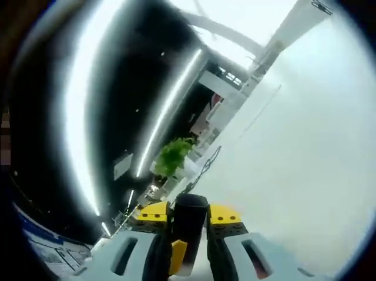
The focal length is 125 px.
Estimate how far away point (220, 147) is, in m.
0.650
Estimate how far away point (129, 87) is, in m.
2.114
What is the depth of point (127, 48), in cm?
138.8
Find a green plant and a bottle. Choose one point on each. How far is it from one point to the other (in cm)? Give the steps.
Green plant: pixel (173, 155), depth ~ 85.9 cm
Bottle: pixel (188, 231), depth ~ 8.7 cm
Gap in the image plane ~ 13.9 cm
Depth gap = 85.9 - 8.7 = 77.2 cm
Straight-line distance = sqrt(gap in the image plane**2 + depth gap**2) = sqrt(13.9**2 + 77.2**2) = 78.4 cm
